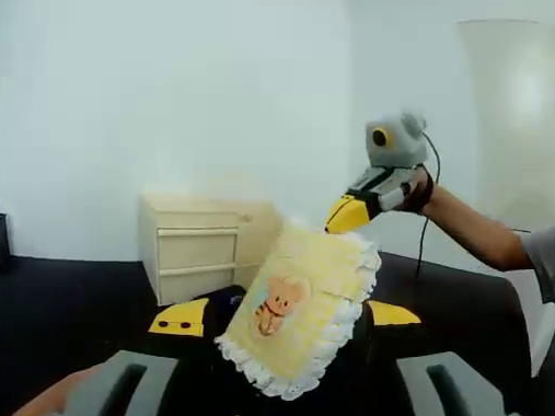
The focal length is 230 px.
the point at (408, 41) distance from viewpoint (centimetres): 64.3
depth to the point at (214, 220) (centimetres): 33.8
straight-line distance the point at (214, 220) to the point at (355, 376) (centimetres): 28.2
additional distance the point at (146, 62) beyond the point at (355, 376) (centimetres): 20.1
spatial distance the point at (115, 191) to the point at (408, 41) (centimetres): 111.1
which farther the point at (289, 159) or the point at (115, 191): point at (289, 159)
